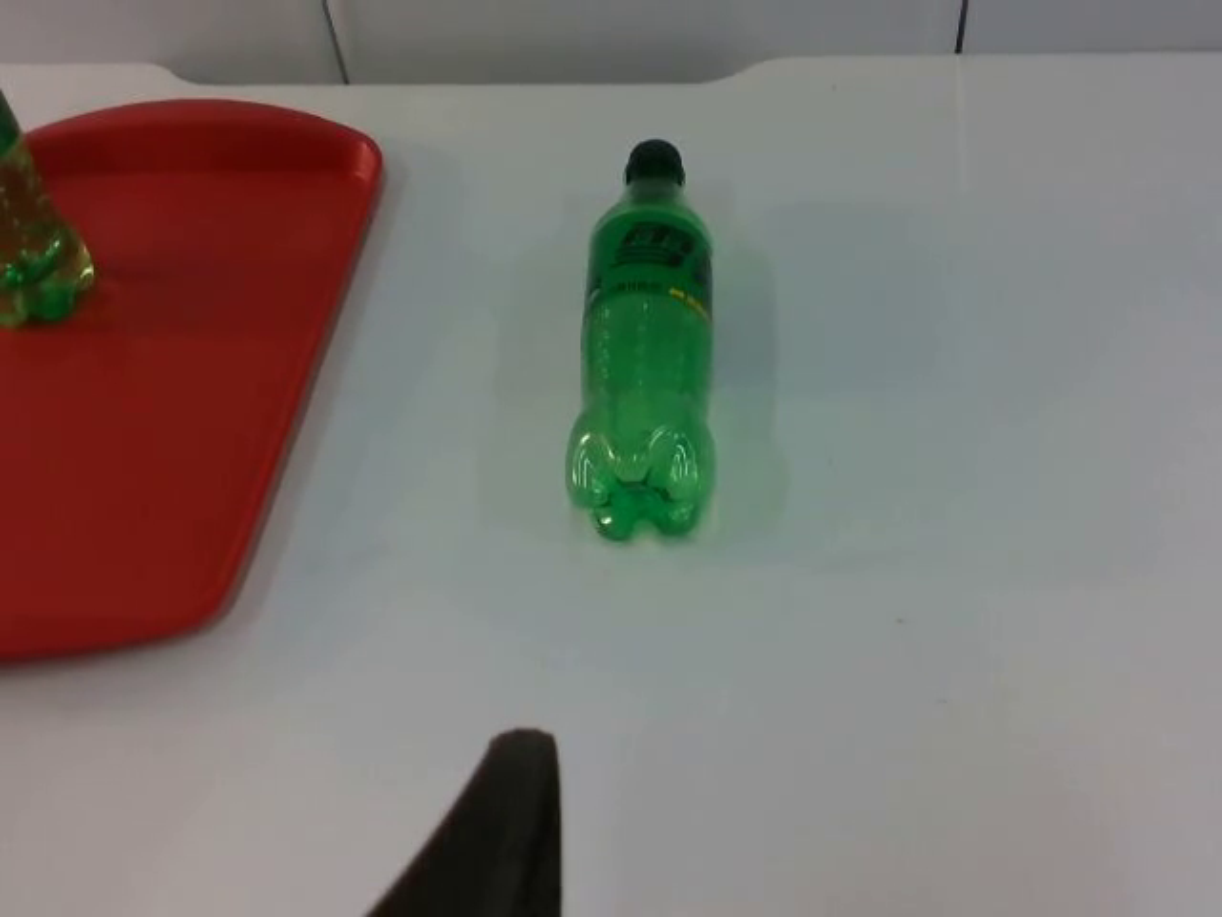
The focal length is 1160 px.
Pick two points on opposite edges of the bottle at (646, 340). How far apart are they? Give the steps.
Real size ≈ 5.6 cm
Edge pixels: (583, 340), (711, 340)
Apparent size = 711 - 583 = 128 px
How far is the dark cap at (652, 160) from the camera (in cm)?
58.0
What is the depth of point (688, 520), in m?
0.47
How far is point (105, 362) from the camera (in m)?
0.59
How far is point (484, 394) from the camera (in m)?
0.56
